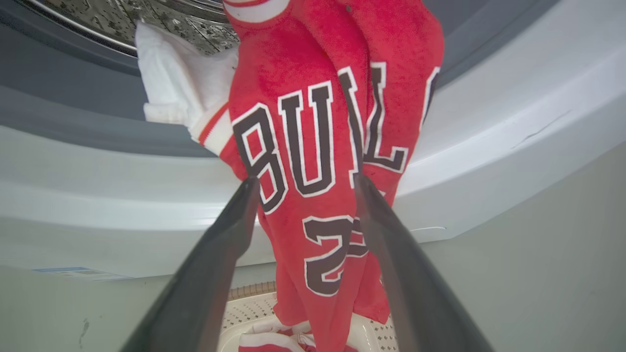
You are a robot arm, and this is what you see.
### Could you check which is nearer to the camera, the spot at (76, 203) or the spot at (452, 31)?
the spot at (452, 31)

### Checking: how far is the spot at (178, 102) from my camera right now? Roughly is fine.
138 mm

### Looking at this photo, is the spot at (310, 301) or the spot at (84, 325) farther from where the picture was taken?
the spot at (84, 325)

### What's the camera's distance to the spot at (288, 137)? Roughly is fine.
126 mm

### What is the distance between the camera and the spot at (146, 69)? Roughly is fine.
143 mm

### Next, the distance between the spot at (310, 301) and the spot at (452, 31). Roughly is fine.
199 mm

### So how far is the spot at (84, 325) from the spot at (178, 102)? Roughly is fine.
454 mm

